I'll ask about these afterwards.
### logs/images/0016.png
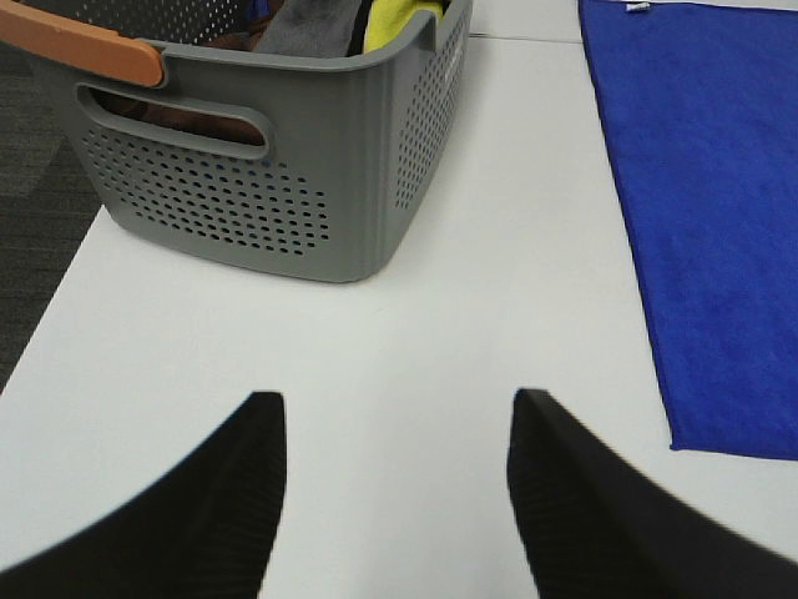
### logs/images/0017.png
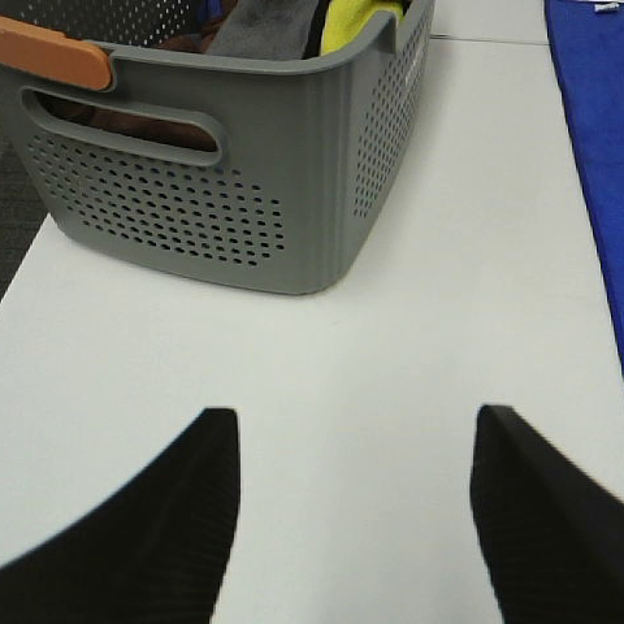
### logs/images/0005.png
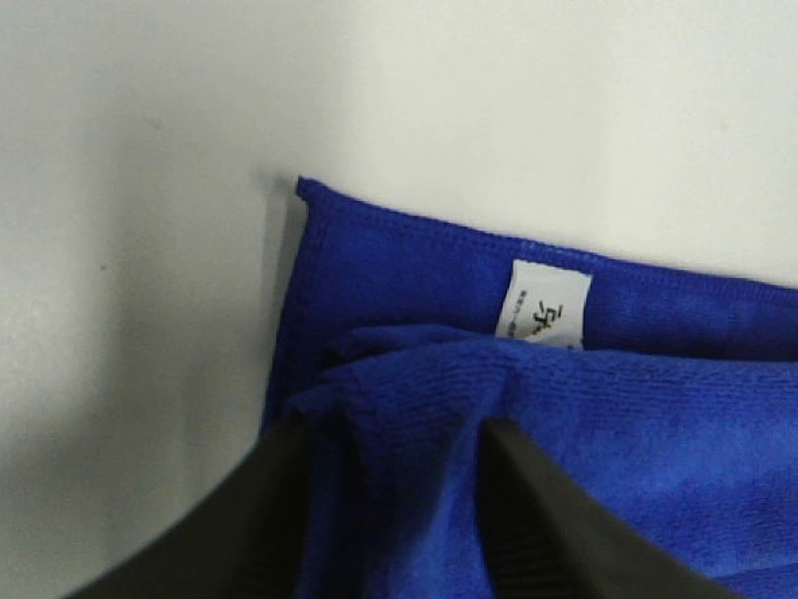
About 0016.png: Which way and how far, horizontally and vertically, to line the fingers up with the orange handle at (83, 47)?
16.3 cm to the left, 6.7 cm up
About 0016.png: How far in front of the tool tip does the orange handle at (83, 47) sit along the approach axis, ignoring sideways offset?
25.1 cm
